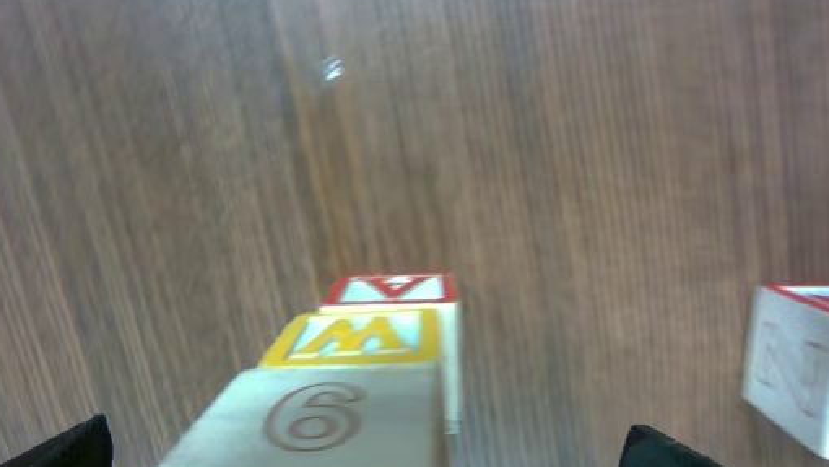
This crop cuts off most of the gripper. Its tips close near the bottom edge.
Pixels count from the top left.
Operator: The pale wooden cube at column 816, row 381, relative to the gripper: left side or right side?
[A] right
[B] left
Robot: A
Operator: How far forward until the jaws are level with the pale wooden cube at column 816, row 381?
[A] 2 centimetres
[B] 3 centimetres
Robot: A
